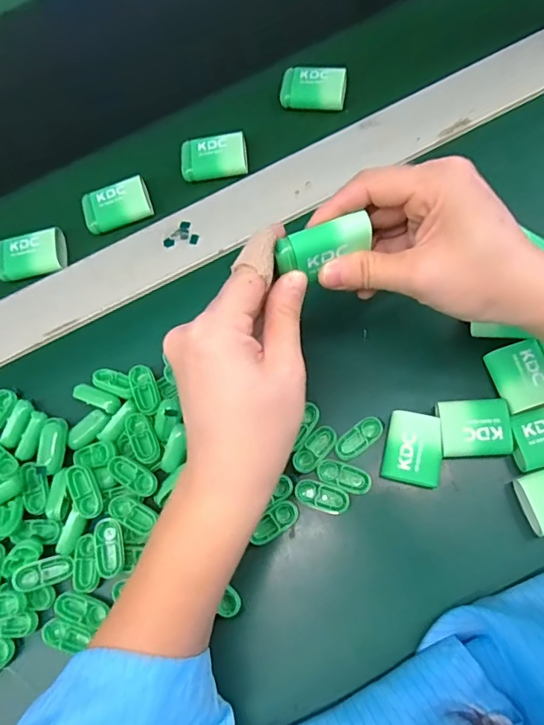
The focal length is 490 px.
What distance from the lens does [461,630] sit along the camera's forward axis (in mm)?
247

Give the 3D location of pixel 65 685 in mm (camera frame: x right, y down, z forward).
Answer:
(-95, 150, 223)

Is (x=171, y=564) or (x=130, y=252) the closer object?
(x=171, y=564)

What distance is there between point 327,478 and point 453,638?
0.368 ft

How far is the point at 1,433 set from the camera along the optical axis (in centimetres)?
33.7

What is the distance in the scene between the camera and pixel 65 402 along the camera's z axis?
13.83 inches

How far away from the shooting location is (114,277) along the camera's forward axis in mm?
379

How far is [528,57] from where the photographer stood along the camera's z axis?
15.19 inches

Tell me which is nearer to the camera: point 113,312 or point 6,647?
point 6,647

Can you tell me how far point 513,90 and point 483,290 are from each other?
0.240m

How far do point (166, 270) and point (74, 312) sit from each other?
0.246ft

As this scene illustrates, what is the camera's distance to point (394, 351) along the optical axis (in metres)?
0.336

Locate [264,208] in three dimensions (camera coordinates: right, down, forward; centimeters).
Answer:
(-0.5, -11.6, 37.9)

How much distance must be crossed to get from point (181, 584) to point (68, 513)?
127 millimetres

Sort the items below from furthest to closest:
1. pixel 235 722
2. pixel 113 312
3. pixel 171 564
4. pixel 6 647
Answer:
pixel 113 312 → pixel 6 647 → pixel 235 722 → pixel 171 564

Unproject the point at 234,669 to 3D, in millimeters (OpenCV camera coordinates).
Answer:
(-22, 181, 278)

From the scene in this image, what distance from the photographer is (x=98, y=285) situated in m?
0.379

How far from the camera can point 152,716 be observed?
0.686ft

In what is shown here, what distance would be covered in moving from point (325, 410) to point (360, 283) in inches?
4.57

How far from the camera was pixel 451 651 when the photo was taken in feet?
0.799

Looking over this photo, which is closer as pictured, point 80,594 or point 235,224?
point 80,594

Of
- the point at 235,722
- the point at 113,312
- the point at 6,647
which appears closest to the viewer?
the point at 235,722

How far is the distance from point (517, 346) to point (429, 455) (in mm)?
90
